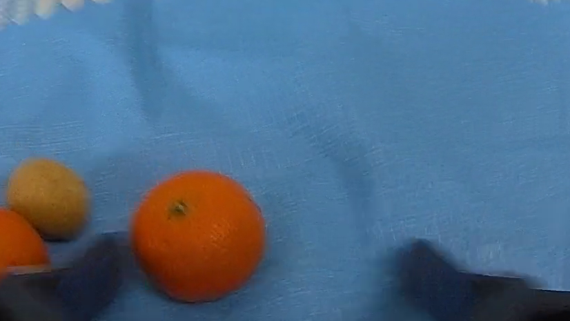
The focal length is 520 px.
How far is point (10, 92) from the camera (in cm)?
19.1
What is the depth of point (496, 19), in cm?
25.5
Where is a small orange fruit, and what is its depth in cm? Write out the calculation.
Pixel: (197, 228)
Edge pixels: (160, 183), (238, 287)
Size in pixels = √((238 - 160)² + (287 - 183)²) = 130 px
Real size ≈ 3.5 cm
Distance from the camera = focal length · real size / size in pixels = 520 · 3.5 / 130 = 14.0 cm
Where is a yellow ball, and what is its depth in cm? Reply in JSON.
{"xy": [47, 191], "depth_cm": 14.5}
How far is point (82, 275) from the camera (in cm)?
10.1
